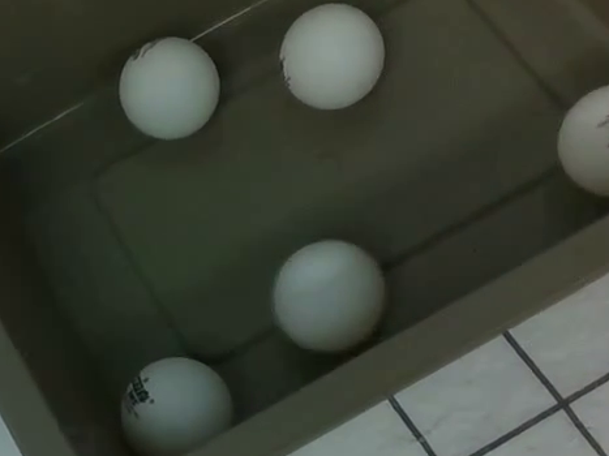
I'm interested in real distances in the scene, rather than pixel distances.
Judging from the image, how far is the point at (14,336) from the point at (60,162)? around 14.1 centimetres
Between the point at (501,22) and the point at (401,133), what's the distance? around 6.6 centimetres
What is the depth value of the point at (543,156)? around 48.0 centimetres
